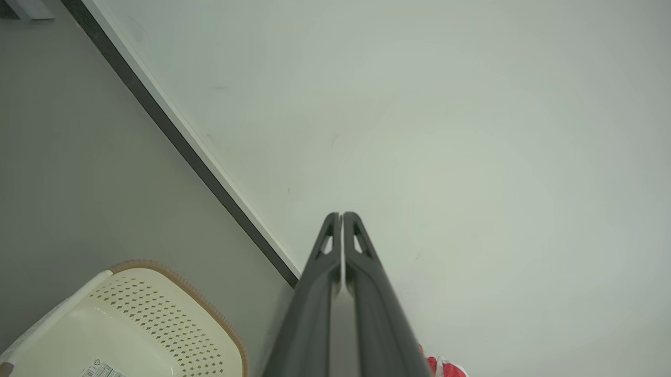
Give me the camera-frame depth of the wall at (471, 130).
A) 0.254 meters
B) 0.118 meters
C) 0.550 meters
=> C) 0.550 meters
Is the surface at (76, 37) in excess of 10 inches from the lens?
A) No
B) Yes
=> B) Yes
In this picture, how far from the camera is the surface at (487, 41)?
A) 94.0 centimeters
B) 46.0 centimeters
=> B) 46.0 centimeters
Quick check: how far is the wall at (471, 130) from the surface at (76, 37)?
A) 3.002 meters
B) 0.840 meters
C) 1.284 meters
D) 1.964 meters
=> B) 0.840 meters
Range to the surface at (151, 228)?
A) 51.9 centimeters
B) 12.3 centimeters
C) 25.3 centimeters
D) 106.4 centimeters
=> A) 51.9 centimeters
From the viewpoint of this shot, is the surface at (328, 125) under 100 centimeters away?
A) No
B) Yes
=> B) Yes
